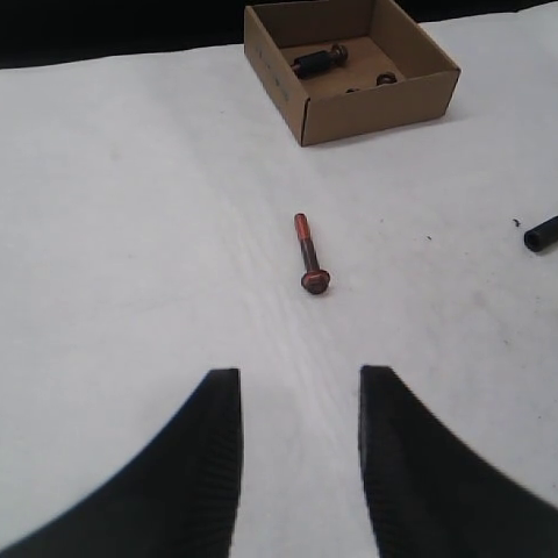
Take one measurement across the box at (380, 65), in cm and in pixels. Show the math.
True size ≈ 17.6 cm
Endpoints: (258, 78), (451, 59)
Size in pixels = sqrt((451 - 258)^2 + (78 - 59)^2) = 194 px
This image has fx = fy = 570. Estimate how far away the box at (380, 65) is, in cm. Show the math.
Depth = focal length * true size / size in pixels = 570 * 17.6 / 194 = 51.7 cm
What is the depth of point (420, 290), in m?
0.407
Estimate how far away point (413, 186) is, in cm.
47.7
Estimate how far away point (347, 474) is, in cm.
31.7
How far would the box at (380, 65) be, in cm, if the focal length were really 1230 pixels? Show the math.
Depth = focal length * true size / size in pixels = 1230 * 17.6 / 194 = 111.6 cm
